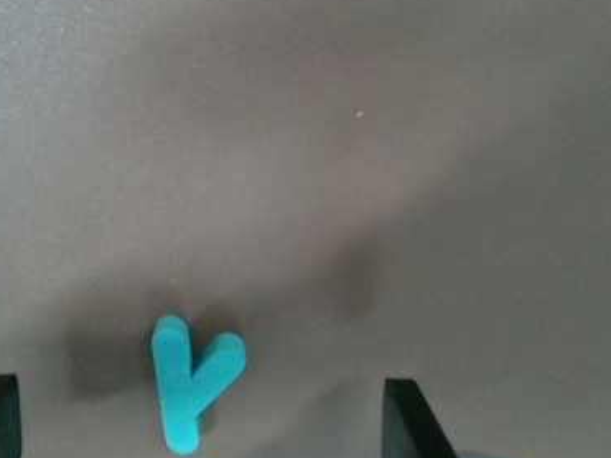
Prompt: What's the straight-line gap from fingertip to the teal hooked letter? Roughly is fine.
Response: approx. 1cm

